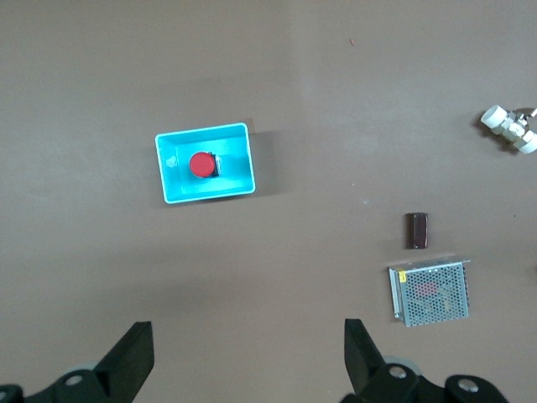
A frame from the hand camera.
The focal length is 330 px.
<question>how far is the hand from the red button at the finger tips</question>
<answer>0.367 m.</answer>
